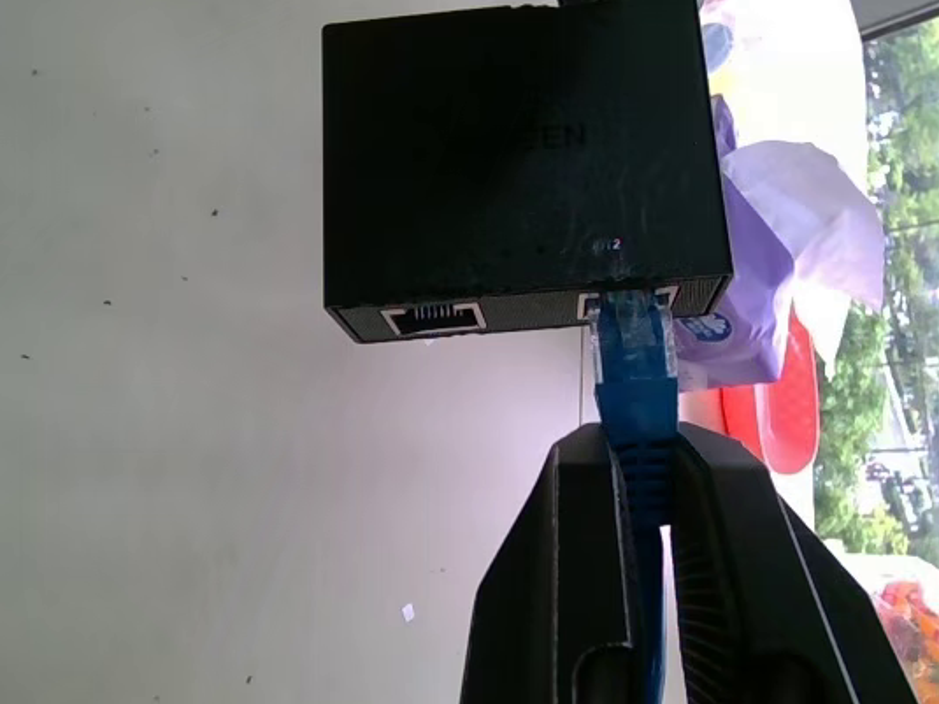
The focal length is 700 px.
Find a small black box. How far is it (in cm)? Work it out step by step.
Location: (522, 169)
Opposite edges: (326, 182), (714, 150)
Apparent size = sqrt((714 - 326)^2 + (182 - 150)^2) = 389 px
Actual size: about 5.2 cm
Distance = focal length * actual size / apparent size = 700 * 5.2 / 389 = 9.4 cm
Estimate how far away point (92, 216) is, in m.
0.145
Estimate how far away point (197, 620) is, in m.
0.154
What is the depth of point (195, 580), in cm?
15.4
